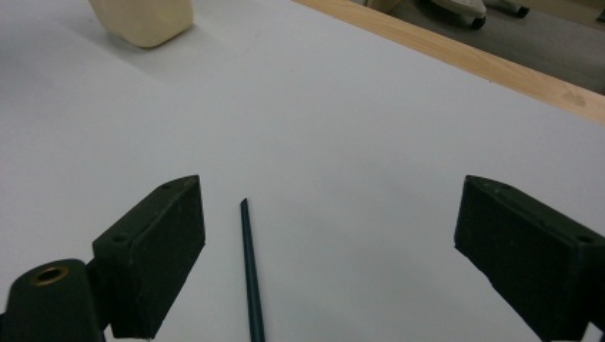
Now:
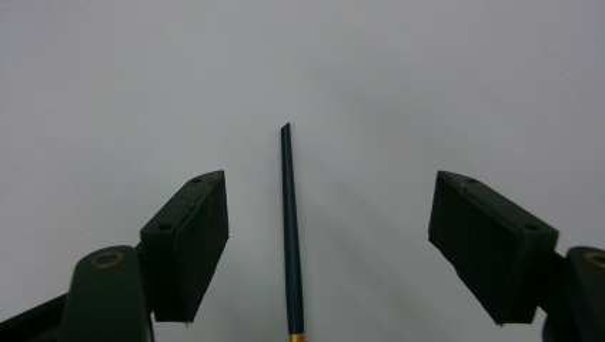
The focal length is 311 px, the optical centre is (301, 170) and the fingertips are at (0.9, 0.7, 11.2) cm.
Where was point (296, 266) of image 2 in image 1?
[258, 315]
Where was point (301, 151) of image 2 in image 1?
[258, 219]
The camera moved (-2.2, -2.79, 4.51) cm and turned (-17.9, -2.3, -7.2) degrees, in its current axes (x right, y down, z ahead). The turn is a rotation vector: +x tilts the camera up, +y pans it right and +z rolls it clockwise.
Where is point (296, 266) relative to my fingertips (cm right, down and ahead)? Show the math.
Same point in image 1: (258, 315)
Lens distortion: small
Corrected for the turn = (258, 315) rotated by (17.9, 2.3, 7.2) degrees = (263, 203)
Shift in y = 203 - 266 = -63 px
Pixels from centre = 203 - 170 = 33 px
Depth = (focal length × move down - pixels from centre × move ahead) / shift = (311 × (-2.79) - 33 × 4.51) / (-63) = (-867.69 - 148.83) / (-63) = -1016.52 / (-63) = 16.1 cm
Right of the camera = (x - centre x) × depth / focal length = (296 - 301) × 16.1 / 311 = -0.3 cm
Down from the camera = (y - centre y) × depth / focal length = (266 - 170) × 16.1 / 311 = 5.0 cm
From the fingertips = (right, down, depth) - fingertips = (-0.3, 5.0, 16.1) - (0.9, 0.7, 11.2) = (-1.2, 4.3, 4.9) cm
Between the fingers? no
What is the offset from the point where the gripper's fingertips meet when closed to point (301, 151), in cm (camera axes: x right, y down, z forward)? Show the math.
Same point in image 1: (258, 219)
Lens distortion: small
Corrected for the turn = (258, 219) rotated by (17.9, 2.3, 7.2) degrees = (271, 116)
Shift in y = 116 - 151 = -35 px
Pixels from centre = 116 - 170 = -54 px
Depth = (focal length × move down - pixels from centre × move ahead) / shift = (311 × (-2.79) - (-54) × 4.51) / (-35) = (-867.69 - (-243.54)) / (-35) = -624.15 / (-35) = 17.8 cm
Right of the camera = (x - centre x) × depth / focal length = (301 - 301) × 17.8 / 311 = 0.0 cm
Down from the camera = (y - centre y) × depth / focal length = (151 - 170) × 17.8 / 311 = -1.1 cm
From the fingertips = (right, down, depth) - fingertips = (0.0, -1.1, 17.8) - (0.9, 0.7, 11.2) = (-0.9, -1.8, 6.6) cm
Between the fingers? no
